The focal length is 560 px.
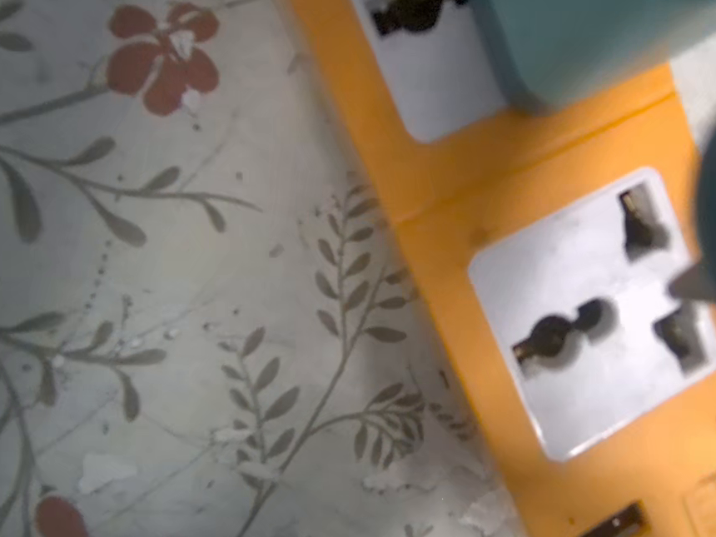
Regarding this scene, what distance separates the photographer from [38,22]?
107 millimetres

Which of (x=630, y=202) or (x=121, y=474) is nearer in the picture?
(x=630, y=202)

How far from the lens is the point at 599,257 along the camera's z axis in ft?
0.260

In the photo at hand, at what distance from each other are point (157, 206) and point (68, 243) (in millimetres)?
15

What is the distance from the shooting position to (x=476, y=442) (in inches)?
4.39

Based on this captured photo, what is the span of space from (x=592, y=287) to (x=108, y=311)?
8.3cm

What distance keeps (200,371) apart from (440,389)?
0.045 meters

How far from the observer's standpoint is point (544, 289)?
0.080 meters

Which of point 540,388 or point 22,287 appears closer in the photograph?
point 540,388

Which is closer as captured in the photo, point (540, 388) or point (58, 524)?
point (540, 388)

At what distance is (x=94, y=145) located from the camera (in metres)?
0.108

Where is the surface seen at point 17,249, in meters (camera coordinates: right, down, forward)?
(-0.054, -0.003, 0.109)

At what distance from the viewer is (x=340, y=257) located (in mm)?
109

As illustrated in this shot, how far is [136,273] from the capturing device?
0.358 feet

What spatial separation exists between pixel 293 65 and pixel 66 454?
0.248ft

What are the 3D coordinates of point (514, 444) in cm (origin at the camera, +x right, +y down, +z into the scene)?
(2.4, 2.5, 8.1)

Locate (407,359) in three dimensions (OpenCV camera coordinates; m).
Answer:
(0.011, 0.017, 0.110)

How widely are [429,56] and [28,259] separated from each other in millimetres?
75

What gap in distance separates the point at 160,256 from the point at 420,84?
56mm

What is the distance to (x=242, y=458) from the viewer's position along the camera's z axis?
111mm

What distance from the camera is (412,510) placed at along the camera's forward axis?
11.2cm
